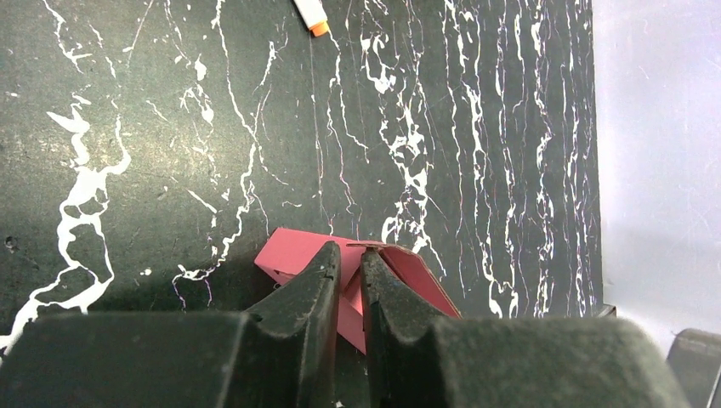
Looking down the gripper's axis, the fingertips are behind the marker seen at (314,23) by 15 cm.
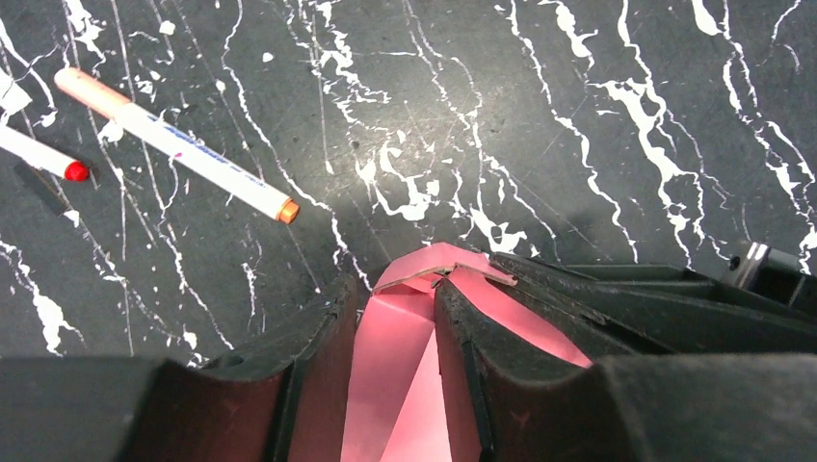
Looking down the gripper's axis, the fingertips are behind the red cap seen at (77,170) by 6 cm.
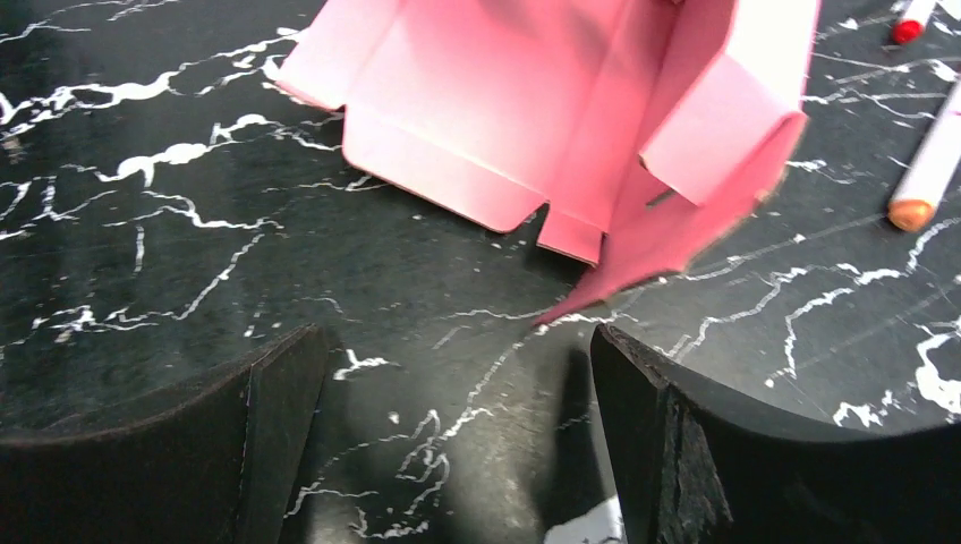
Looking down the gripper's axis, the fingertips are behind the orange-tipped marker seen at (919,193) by 6 cm.
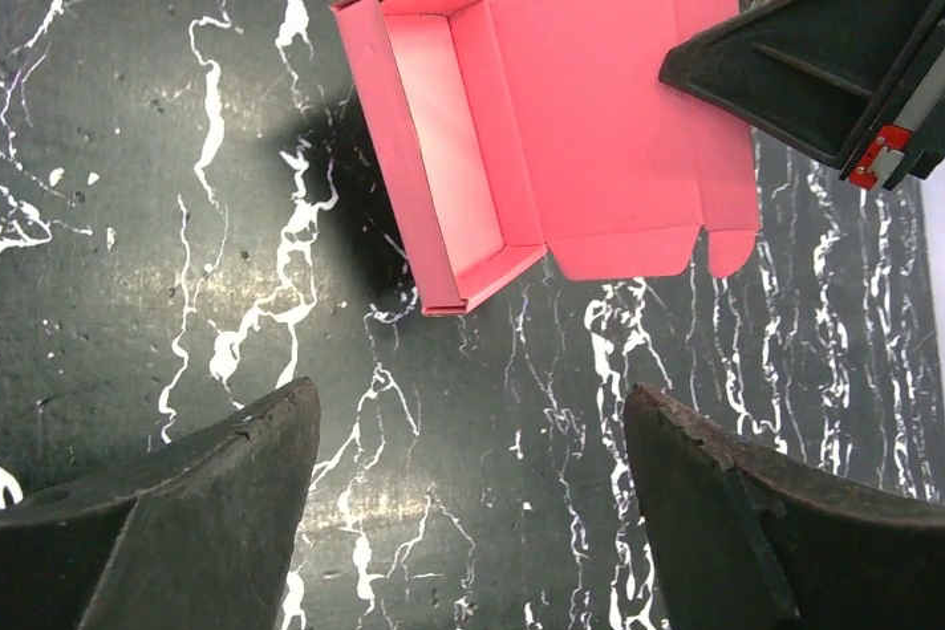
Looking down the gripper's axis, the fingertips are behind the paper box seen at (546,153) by 15 cm.
